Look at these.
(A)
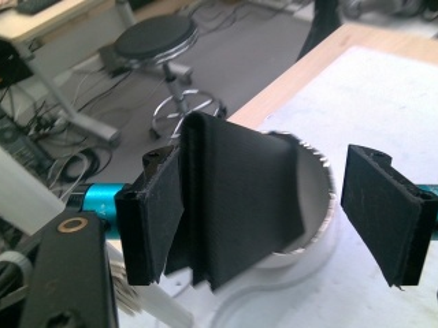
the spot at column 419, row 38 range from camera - 21.4 inches
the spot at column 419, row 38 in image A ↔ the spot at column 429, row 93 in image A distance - 7.4 inches
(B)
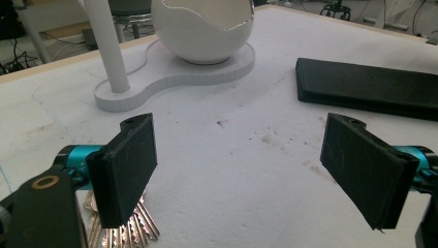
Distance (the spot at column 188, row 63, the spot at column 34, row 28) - 62.2 inches
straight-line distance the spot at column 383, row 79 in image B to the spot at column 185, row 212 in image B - 11.6 inches
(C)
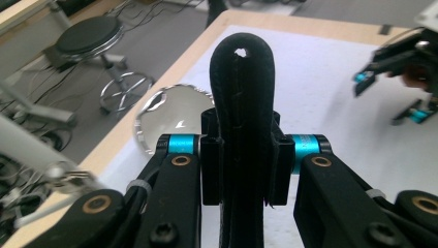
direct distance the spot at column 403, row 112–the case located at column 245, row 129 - 16.3 inches
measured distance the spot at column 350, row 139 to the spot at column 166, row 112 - 12.1 inches
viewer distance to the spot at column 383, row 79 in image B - 11.3 inches
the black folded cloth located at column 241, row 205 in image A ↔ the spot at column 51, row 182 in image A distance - 59.3 inches
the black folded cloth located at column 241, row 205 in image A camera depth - 7.1 inches
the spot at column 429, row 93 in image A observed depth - 16.9 inches
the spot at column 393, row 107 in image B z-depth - 10.0 inches
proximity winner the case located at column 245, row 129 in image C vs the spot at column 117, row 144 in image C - the case located at column 245, row 129 in image C
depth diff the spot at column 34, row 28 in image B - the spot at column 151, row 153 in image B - 49.5 inches
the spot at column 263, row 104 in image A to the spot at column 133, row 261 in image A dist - 18.7 inches
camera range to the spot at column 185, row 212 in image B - 6.3 inches
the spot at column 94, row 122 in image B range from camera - 9.1 inches
